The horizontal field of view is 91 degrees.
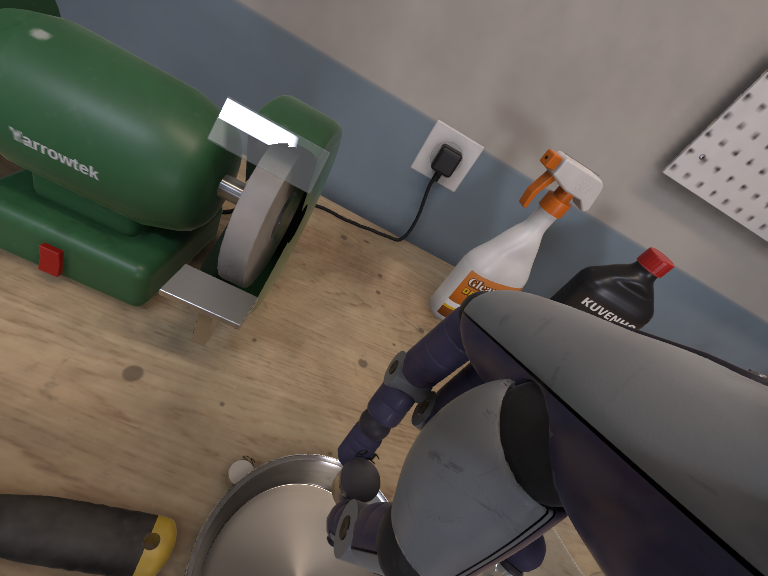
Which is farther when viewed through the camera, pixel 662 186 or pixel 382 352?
pixel 662 186

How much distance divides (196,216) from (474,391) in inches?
11.98

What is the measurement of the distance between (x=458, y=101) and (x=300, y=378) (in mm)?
436

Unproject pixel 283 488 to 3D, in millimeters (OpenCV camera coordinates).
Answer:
(-78, 156, 294)

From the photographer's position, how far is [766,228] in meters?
0.560

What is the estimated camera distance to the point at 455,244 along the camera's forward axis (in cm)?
67.7

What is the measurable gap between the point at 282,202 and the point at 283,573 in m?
0.271

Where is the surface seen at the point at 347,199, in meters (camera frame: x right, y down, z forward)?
(-0.063, -0.154, 0.655)

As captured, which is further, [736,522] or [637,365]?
[637,365]

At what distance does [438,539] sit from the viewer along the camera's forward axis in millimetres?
83

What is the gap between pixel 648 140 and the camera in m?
0.534

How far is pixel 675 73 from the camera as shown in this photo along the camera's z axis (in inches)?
19.05

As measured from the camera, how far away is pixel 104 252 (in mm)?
316

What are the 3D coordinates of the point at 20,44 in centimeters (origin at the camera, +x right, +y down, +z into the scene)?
(-24.4, -16.4, 25.3)

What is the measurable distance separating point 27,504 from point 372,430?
0.209 meters

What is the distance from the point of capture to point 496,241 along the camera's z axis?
495mm

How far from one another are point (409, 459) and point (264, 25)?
0.609 m

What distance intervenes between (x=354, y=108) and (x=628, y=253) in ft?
1.678

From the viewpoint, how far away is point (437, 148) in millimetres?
580

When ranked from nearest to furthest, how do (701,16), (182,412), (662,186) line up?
(182,412) < (701,16) < (662,186)

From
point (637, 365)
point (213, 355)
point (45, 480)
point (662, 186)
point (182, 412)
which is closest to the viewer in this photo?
point (637, 365)

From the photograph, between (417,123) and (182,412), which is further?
(417,123)

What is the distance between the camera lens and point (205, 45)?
543 millimetres
